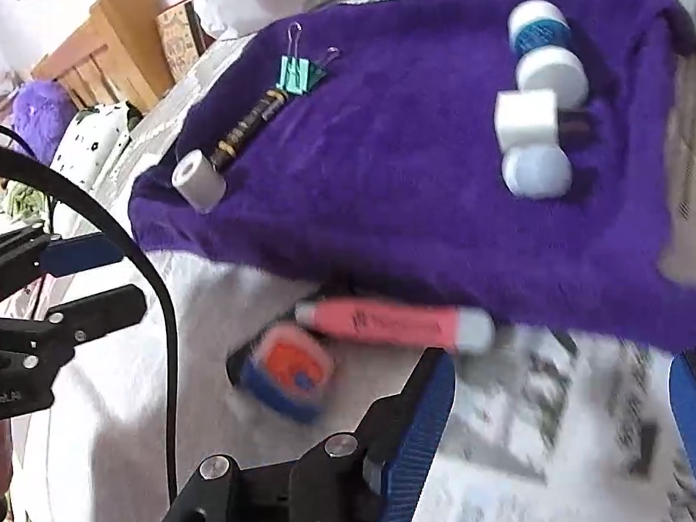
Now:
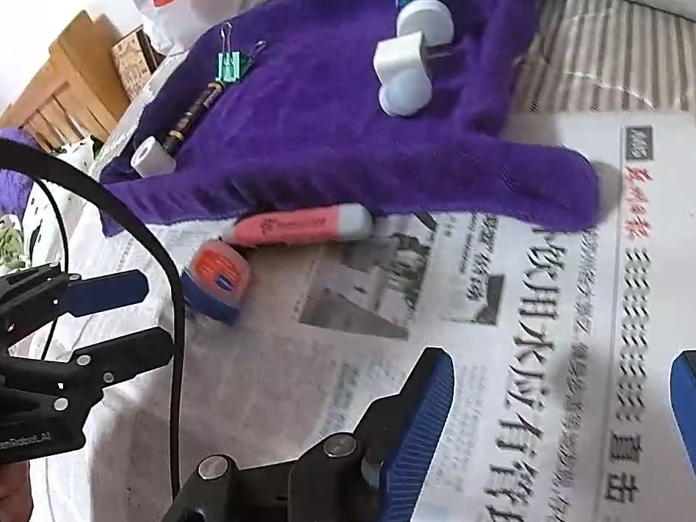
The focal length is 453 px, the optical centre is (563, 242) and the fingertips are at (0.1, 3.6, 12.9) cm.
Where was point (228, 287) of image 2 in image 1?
[308, 386]
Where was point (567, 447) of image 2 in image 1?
out of view
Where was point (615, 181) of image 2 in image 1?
out of view
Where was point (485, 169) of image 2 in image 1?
[649, 307]
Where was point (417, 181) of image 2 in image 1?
[563, 304]
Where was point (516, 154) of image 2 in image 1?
[687, 297]
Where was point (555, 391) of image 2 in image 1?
out of view
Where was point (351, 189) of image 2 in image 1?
[472, 292]
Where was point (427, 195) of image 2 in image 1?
[573, 320]
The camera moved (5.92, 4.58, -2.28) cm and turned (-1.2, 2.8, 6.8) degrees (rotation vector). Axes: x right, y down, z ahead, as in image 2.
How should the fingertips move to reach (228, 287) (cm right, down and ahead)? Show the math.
Match in image 1: (308, 386)
Lens distortion: too large to triangulate
Estimated depth ≈ 17.4 cm
Right of the camera ≈ -16.2 cm
Down from the camera ≈ 2.1 cm
From the fingertips = (right, down, depth) - fingertips = (-16.2, 2.1, 17.4) - (0.1, 3.6, 12.9) = (-16.3, -1.5, 4.5) cm
If I closed now, would that point be between the fingertips? no
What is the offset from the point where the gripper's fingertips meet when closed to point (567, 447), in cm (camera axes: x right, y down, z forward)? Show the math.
Match in image 1: out of view, so can't triangulate
Estimated depth ≈ 14.2 cm
Right of the camera ≈ 0.1 cm
Down from the camera ≈ 6.9 cm
From the fingertips = (right, down, depth) - fingertips = (0.1, 6.9, 14.2) - (0.1, 3.6, 12.9) = (0.0, 3.3, 1.3) cm
If I closed now, would that point be between the fingertips? no
